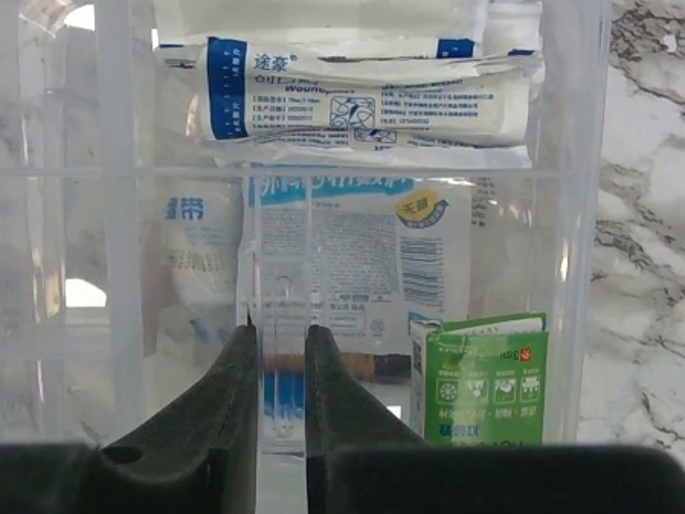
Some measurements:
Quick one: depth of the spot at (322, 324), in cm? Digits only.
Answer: 24.4
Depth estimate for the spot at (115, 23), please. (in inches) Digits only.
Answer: 6.3
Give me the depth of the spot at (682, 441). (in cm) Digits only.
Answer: 28.8
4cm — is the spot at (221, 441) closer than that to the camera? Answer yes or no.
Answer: no
